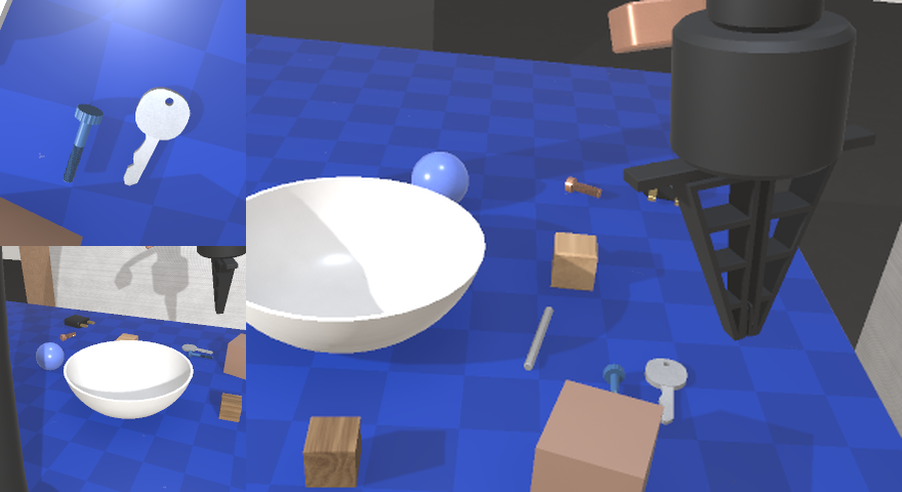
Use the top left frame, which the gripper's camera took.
Question: need distance the bolt at pixel (87, 118) to the key at pixel (157, 125)
Round it.
Answer: approximately 3 cm

Question: need distance pixel (130, 244) to pixel (188, 38)
Round it.
Answer: approximately 12 cm

Question: need distance pixel (173, 210) to pixel (17, 106)
Round it.
Answer: approximately 9 cm

Question: need distance pixel (7, 170) to pixel (231, 155)
Round it.
Answer: approximately 11 cm

Question: Is the bolt at pixel (87, 118) located more distant from the camera compared to pixel (173, 210)? (Y/N)
Answer: N

Question: What's the camera's distance to pixel (231, 155)? Round it.
Answer: approximately 19 cm

Question: Depth check: is pixel (188, 38) in front of pixel (130, 244) from the camera's point of view? (Y/N)
Answer: Y

